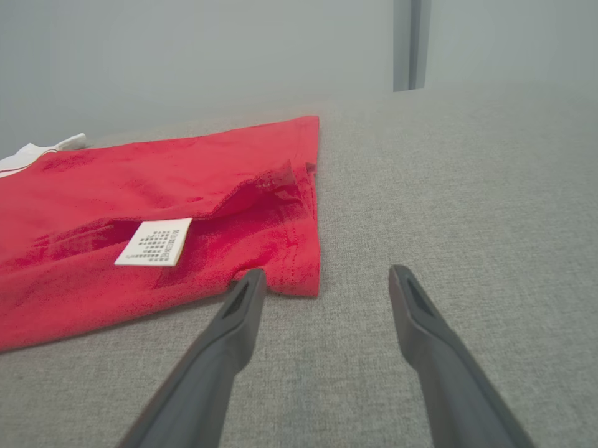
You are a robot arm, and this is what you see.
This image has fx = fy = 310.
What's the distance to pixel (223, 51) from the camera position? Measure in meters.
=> Around 0.622 m
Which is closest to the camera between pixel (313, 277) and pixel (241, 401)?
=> Pixel (241, 401)
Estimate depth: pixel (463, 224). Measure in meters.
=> Around 0.171 m
